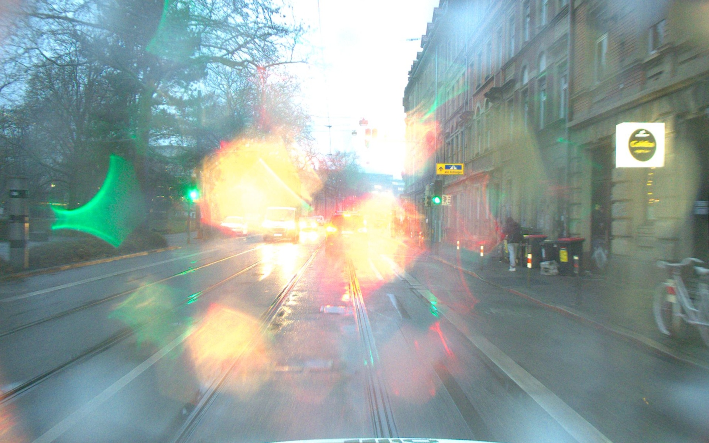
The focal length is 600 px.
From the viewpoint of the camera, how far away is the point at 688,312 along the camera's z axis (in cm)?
782

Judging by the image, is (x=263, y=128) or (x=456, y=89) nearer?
(x=456, y=89)

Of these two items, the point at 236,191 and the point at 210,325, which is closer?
the point at 210,325

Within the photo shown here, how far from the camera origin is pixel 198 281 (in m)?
13.9

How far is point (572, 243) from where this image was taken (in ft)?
55.4

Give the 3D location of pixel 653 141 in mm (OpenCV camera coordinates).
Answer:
(6283, -1556, 12793)

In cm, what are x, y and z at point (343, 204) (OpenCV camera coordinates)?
(-71, -51, 2462)

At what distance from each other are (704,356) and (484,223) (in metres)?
21.9

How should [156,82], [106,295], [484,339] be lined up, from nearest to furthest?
[484,339], [106,295], [156,82]

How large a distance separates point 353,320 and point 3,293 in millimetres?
7148

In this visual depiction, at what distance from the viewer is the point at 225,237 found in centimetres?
3926

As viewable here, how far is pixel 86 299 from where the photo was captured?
35.4 ft

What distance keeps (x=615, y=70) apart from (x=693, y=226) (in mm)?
4900

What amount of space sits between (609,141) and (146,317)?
1277 cm

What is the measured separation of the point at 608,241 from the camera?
1685 cm

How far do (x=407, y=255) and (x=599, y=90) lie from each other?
1185 cm

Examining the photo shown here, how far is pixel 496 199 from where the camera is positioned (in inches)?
1094

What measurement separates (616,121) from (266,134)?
39.1 meters

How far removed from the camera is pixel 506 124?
2575 cm

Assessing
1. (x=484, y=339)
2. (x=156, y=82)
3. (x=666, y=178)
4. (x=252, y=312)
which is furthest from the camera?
(x=156, y=82)

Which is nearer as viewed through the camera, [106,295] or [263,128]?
[106,295]

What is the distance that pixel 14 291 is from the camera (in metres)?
11.7

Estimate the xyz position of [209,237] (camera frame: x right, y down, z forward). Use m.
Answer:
(-9.73, 1.18, 38.35)
